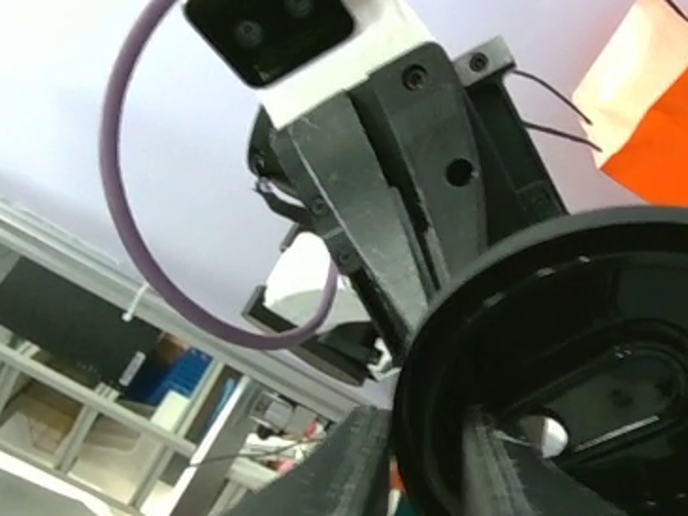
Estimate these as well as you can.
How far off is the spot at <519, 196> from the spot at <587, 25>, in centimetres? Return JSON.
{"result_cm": 57.1}
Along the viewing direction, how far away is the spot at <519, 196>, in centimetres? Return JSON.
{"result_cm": 22.0}
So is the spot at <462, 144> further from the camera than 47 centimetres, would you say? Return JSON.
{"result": false}
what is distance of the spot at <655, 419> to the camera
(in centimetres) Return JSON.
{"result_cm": 14.5}
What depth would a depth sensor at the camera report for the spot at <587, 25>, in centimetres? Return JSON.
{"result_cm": 71.7}
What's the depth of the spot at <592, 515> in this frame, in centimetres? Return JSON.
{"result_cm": 8.3}
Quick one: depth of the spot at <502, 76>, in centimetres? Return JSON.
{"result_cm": 22.8}
